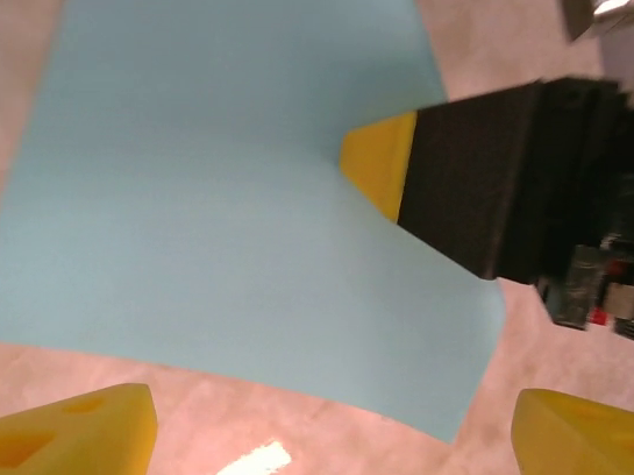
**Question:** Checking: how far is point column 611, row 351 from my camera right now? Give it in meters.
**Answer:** 0.484

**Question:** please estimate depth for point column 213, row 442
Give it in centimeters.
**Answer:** 19.5

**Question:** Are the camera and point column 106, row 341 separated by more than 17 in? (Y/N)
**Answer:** N

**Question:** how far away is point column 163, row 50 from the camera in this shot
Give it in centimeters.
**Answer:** 19.0

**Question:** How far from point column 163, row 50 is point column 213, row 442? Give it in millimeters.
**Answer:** 166

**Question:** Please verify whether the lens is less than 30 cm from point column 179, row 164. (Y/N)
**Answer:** Y

